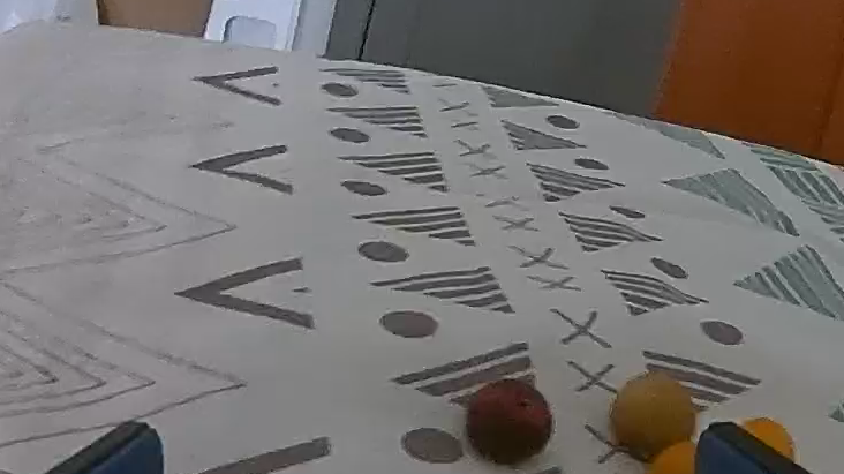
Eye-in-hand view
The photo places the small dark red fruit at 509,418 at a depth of 9.5 inches.
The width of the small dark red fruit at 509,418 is 1.0 inches.
